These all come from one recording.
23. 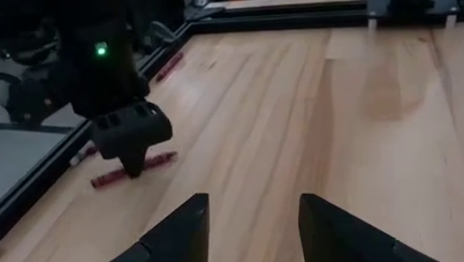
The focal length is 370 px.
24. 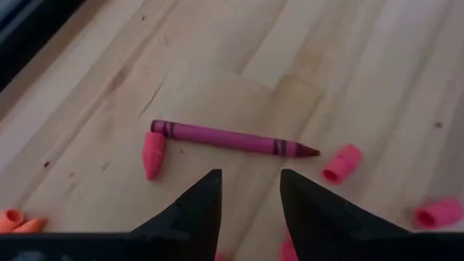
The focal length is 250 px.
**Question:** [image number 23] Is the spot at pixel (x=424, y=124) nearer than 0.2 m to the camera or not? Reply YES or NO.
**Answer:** NO

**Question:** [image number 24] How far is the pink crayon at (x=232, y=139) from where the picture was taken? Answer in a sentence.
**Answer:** In camera coordinates, the pink crayon at (x=232, y=139) has a depth of 0.136 m.

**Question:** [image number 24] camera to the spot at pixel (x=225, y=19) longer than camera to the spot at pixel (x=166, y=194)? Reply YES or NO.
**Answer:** YES

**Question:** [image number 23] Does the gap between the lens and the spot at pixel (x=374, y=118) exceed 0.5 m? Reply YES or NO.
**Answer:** NO

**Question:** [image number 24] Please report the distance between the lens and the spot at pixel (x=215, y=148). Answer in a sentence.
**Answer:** The distance from the camera to the spot at pixel (x=215, y=148) is 0.139 m.

